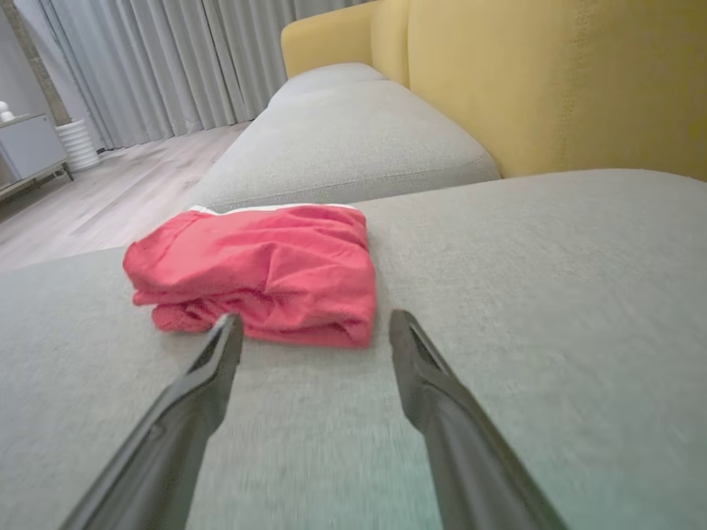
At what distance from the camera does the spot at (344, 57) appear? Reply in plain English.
It's about 2.59 metres away.
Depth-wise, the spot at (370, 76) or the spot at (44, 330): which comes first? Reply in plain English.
That would be the spot at (44, 330).
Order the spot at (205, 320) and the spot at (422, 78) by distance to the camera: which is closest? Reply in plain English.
The spot at (205, 320) is closer to the camera.
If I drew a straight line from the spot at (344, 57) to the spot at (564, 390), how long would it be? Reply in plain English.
Approximately 2.84 metres.
